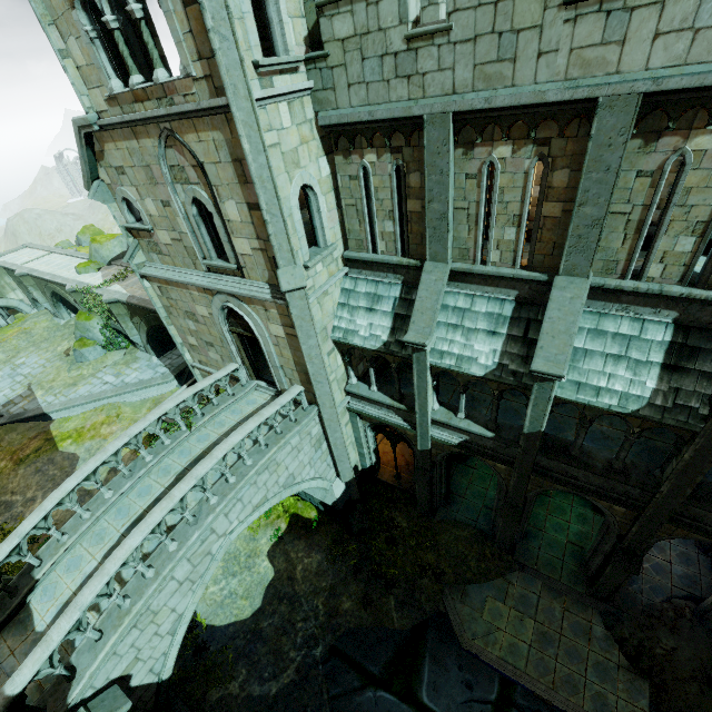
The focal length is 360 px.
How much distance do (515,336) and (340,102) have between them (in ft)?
23.2

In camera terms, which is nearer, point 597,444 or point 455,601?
point 597,444

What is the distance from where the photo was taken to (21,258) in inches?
1310

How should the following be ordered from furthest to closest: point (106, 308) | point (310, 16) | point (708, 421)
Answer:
1. point (106, 308)
2. point (310, 16)
3. point (708, 421)

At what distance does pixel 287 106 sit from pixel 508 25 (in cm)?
466

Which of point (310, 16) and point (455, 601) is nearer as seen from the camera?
point (310, 16)

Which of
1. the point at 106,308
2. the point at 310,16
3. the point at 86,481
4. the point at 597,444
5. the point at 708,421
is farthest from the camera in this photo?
the point at 106,308

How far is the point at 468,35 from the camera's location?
6516 mm

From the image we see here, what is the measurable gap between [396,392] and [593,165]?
8.03 m

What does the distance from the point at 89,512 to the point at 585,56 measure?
49.7 feet

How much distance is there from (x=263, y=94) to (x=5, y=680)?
13.8 metres

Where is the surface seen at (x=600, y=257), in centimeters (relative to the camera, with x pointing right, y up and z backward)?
(531, 214, -775)

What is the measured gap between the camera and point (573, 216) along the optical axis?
7328 millimetres

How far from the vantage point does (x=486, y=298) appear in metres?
9.47

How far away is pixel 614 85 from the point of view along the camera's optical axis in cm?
592

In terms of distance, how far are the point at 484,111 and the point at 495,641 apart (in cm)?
1537

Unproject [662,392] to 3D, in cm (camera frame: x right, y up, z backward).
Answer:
(659, -78, -766)

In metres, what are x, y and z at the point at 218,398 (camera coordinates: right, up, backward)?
(-5.13, -1.60, -13.28)

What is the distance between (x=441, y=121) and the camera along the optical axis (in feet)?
24.7

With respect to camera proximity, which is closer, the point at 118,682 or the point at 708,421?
the point at 708,421

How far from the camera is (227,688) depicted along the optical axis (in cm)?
1164

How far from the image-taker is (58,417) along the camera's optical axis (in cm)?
2319

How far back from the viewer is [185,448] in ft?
38.2
